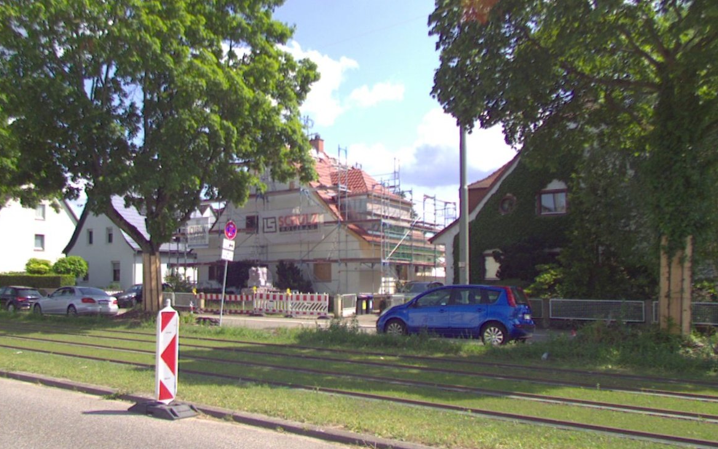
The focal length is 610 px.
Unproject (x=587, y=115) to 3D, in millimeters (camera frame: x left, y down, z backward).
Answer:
(-5413, -2529, -15929)

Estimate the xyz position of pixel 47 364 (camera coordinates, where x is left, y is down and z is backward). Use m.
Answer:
(5.62, 2.45, -10.30)

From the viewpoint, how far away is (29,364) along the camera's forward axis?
32.7 ft

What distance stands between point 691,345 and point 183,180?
14.1 meters

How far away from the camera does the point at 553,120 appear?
19090mm

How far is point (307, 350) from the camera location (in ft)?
46.3

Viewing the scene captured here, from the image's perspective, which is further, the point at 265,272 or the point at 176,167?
the point at 265,272

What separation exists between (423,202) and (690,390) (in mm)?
28761

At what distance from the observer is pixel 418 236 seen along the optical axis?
35833 mm

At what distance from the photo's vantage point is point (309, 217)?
34036 millimetres

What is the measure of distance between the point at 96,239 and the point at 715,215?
4268 cm

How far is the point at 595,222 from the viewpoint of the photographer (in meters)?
23.1

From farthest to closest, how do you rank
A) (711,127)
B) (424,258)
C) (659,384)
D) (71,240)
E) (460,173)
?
(71,240)
(424,258)
(460,173)
(711,127)
(659,384)

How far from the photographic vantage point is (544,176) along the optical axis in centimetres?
2862

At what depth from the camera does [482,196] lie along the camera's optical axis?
3203cm

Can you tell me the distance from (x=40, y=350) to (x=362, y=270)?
2188cm

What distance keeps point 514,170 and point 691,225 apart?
16326 millimetres

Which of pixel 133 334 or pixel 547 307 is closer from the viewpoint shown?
pixel 133 334

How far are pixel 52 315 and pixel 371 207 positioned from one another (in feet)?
58.9

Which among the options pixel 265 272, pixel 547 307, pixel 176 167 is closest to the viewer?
pixel 176 167

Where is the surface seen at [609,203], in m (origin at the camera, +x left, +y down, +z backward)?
(-8.42, -0.64, -22.56)

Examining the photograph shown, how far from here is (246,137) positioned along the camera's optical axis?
23.2 metres

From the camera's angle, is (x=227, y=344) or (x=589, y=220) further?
(x=589, y=220)
